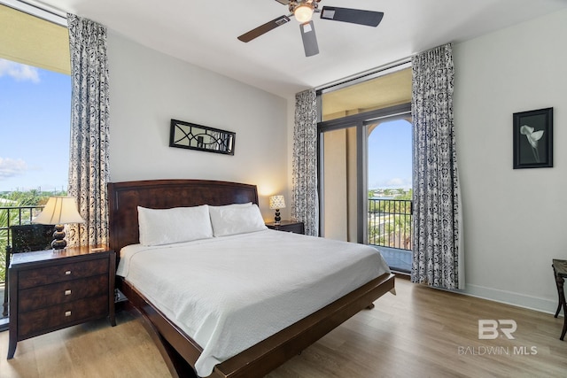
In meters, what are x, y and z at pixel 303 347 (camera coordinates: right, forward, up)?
(0.12, 1.64, -0.99)

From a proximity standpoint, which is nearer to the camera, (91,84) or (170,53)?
(91,84)

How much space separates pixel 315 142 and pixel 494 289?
310 cm

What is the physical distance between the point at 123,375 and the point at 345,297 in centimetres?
165

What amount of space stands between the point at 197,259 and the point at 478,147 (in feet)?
10.8

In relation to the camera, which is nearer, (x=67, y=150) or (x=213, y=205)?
(x=67, y=150)

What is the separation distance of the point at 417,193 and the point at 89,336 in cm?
377

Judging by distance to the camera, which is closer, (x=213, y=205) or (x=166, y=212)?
(x=166, y=212)

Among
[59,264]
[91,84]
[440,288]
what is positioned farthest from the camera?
[440,288]

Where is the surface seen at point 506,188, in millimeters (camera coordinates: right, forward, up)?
(2448, 2875, 10)

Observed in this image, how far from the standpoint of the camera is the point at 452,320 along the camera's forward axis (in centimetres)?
250

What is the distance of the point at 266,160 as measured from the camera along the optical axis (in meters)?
4.67

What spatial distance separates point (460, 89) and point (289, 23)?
2.18 metres

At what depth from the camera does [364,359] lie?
75.2 inches

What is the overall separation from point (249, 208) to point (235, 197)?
392mm

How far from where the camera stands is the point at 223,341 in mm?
1332

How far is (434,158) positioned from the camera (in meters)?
3.23

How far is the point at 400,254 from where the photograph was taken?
4543 millimetres

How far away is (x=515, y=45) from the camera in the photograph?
9.23 feet

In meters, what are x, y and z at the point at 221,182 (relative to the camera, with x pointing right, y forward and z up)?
(-0.90, 3.83, 0.09)

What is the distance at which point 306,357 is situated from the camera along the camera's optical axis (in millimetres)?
1948

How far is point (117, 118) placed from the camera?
2980 mm

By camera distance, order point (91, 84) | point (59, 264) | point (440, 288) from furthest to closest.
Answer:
1. point (440, 288)
2. point (91, 84)
3. point (59, 264)
